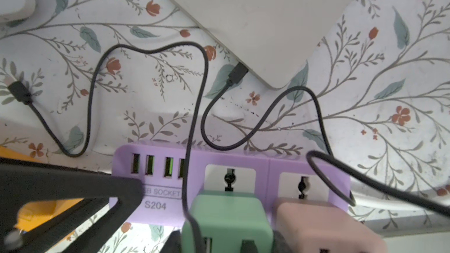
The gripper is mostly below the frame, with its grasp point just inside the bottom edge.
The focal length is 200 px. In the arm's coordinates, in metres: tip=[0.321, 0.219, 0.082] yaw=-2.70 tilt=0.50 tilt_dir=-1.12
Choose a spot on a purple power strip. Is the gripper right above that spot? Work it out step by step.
Purple power strip: at (159, 210)
Where the gripper would land: (227, 244)
Offset right in the picture ≈ -0.045 m
Offset up in the picture ≈ 0.003 m
Picture right, in the arm's axes = (cos(yaw), sin(yaw)) = (cos(-2.70), sin(-2.70)) = (-0.904, -0.427)
Picture up, in the arm's axes = (-sin(yaw), cos(yaw)) = (0.427, -0.904)
Move = offset right × picture right + offset up × picture up = -0.045 × (-0.904, -0.427) + 0.003 × (0.427, -0.904) = (0.042, 0.017) m
Goal = tip + move = (0.321, 0.219) + (0.042, 0.017) = (0.363, 0.236) m
Distance to move = √(0.042² + 0.017²) = 0.045 m
Lined up (within 0.02 m)? 0.045 ≥ 0.02, so no
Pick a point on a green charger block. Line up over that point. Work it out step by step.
Green charger block: at (231, 218)
Where the gripper would land: (227, 244)
Offset right in the picture ≈ 0.001 m
Offset up in the picture ≈ 0.015 m
Picture right, in the arm's axes = (cos(yaw), sin(yaw)) = (cos(-2.70), sin(-2.70)) = (-0.904, -0.427)
Picture up, in the arm's axes = (-sin(yaw), cos(yaw)) = (0.427, -0.904)
Move = offset right × picture right + offset up × picture up = 0.001 × (-0.904, -0.427) + 0.015 × (0.427, -0.904) = (0.006, -0.014) m
Goal = tip + move = (0.321, 0.219) + (0.006, -0.014) = (0.327, 0.205) m
Distance to move = √(0.006² + (-0.014)²) = 0.015 m
Lined up to begin with (within 0.02 m)? 0.015 < 0.02, so yes
